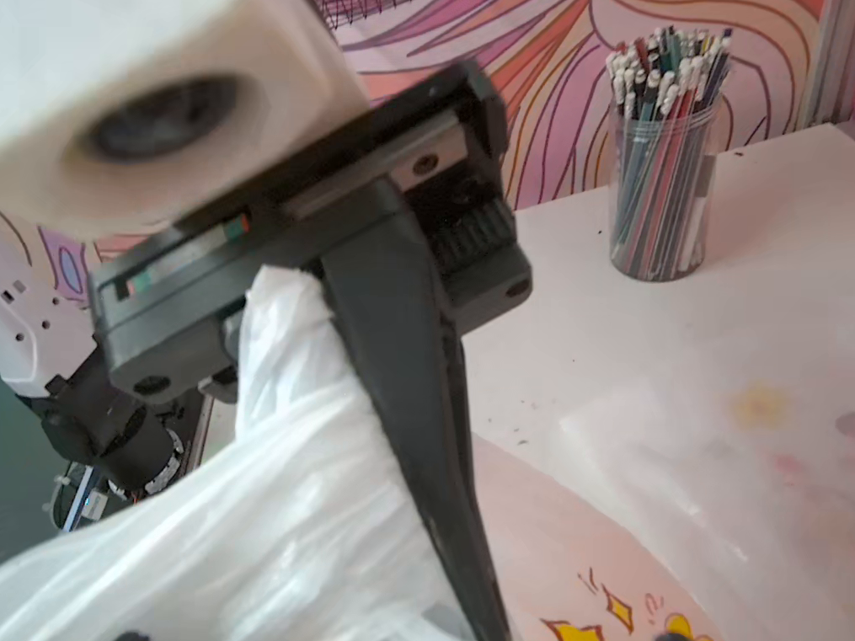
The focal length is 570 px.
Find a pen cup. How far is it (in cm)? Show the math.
Position in the image: (662, 162)
Edges: (656, 280), (665, 119)
Size in pixels = √((665 − 656)² + (280 − 119)²) = 161 px
True size ≈ 14.0 cm
Distance = focal length × true size ÷ size in pixels = 570 × 14.0 ÷ 161 = 49.6 cm
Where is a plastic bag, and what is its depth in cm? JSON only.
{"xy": [275, 569], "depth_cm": 10.6}
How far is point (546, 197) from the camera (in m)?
0.724
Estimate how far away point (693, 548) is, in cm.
36.7
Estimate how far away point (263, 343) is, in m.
0.119
